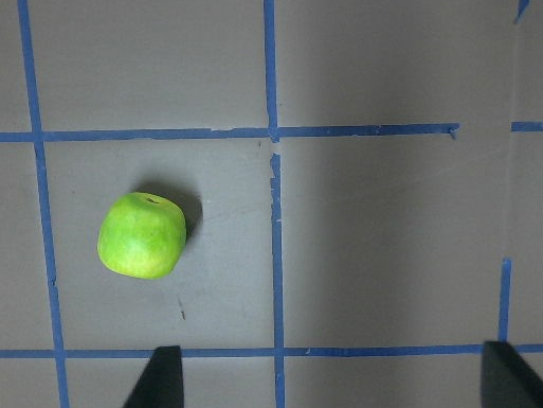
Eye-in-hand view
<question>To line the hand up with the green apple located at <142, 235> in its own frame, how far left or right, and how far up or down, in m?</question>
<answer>left 0.147 meters / down 0.026 meters</answer>
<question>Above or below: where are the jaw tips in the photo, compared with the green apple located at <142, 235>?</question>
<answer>below</answer>
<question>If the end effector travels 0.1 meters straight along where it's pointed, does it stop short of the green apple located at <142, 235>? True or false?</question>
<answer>true</answer>
